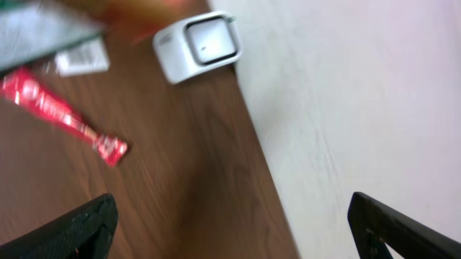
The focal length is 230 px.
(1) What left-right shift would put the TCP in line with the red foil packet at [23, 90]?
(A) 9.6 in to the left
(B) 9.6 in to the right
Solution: A
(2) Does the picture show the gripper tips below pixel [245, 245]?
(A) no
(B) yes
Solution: A
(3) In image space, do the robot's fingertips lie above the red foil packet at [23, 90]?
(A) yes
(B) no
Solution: B
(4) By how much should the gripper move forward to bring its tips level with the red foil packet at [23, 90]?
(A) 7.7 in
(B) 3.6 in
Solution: A
